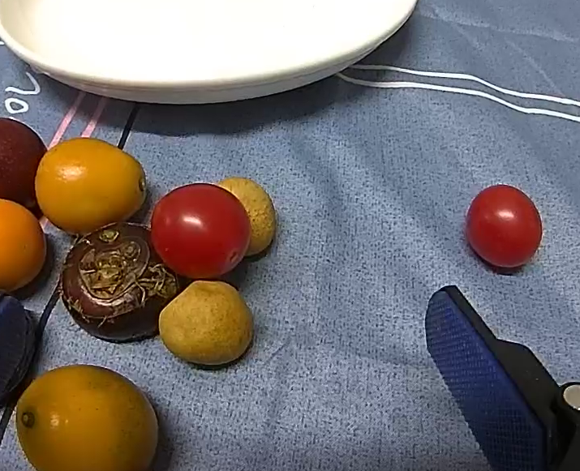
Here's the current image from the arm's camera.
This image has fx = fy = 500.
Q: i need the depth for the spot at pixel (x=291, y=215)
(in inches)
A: Roughly 7.6 in.
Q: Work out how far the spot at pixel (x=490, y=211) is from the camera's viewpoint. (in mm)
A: The depth is 170 mm.
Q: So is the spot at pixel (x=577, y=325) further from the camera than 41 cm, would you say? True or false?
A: False
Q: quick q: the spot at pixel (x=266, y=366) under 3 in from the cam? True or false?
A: False
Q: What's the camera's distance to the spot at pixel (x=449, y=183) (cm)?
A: Roughly 20.7 cm from the viewpoint.
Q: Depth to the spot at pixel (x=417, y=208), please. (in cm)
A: It's roughly 19.7 cm from the lens.
